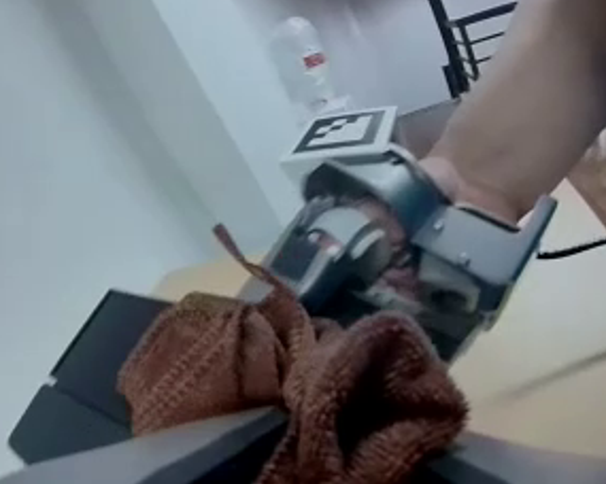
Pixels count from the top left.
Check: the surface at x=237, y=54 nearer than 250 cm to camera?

Yep

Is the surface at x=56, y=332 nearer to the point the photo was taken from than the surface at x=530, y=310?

Nope

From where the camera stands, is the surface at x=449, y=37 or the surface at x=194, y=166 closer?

The surface at x=194, y=166

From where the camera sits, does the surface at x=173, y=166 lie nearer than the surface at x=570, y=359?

Nope

